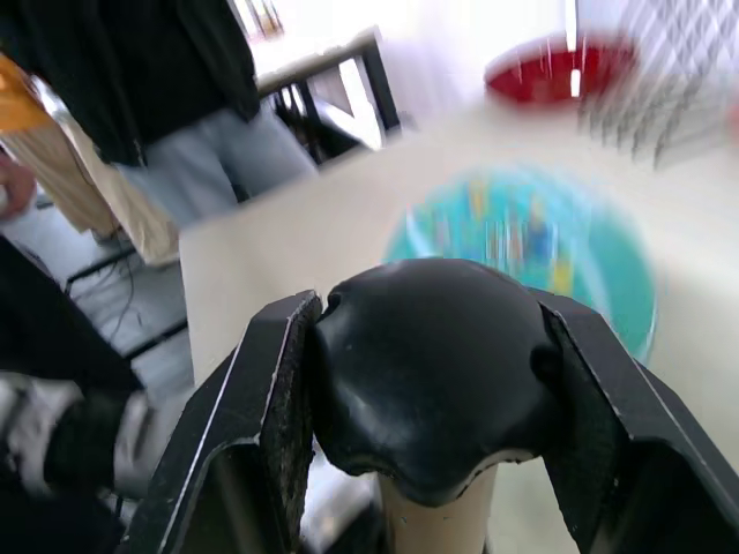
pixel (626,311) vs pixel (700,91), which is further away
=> Pixel (700,91) is further away.
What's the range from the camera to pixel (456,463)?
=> Approximately 6.1 cm.
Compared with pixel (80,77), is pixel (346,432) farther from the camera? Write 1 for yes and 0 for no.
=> 0
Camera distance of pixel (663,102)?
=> I'd say 59.4 cm.
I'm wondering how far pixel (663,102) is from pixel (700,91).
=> I get 4.5 cm.
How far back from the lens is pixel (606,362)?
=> 6.7 cm from the camera.
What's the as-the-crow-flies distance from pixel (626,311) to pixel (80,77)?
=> About 103.4 cm apart.
